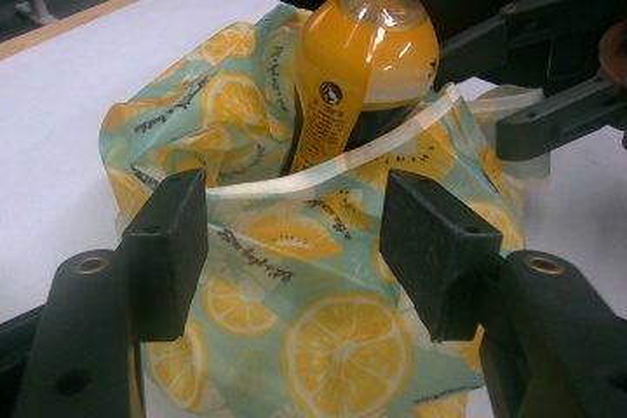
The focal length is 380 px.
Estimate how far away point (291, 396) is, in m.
0.141
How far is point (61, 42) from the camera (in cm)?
35.8
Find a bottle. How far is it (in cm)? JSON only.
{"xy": [364, 60], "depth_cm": 14.2}
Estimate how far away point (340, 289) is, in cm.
14.8
